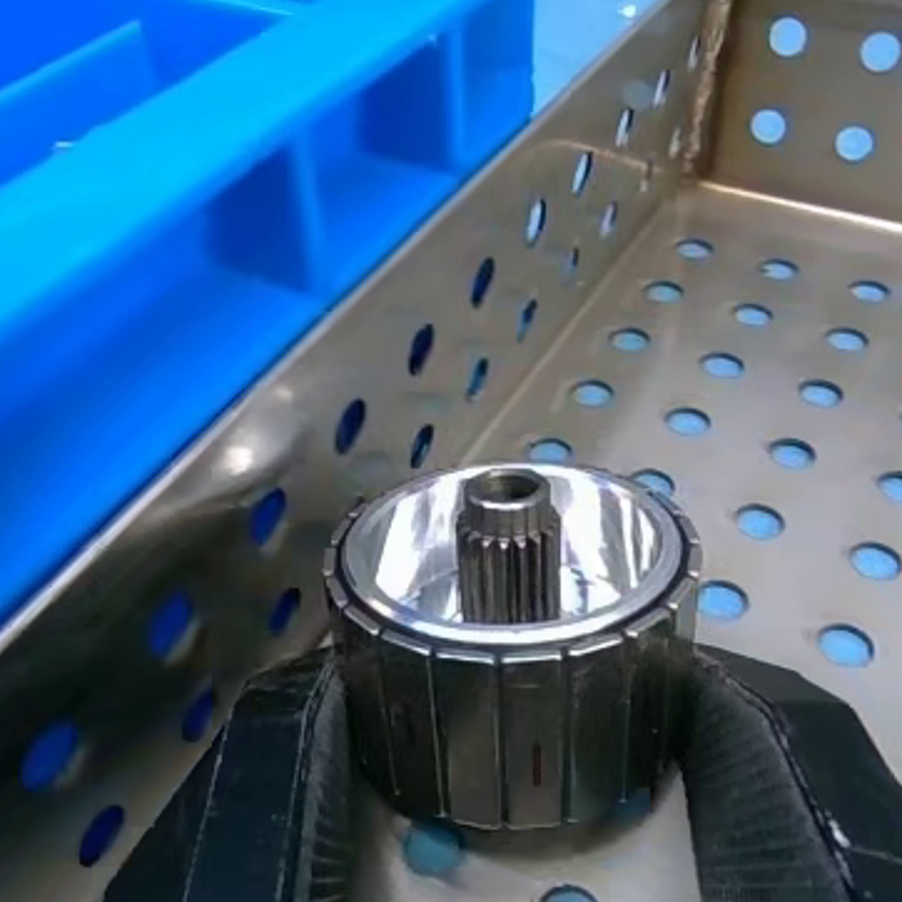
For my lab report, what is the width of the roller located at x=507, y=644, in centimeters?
About 3.1 centimeters.
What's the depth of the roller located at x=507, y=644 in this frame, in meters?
About 0.084 meters.
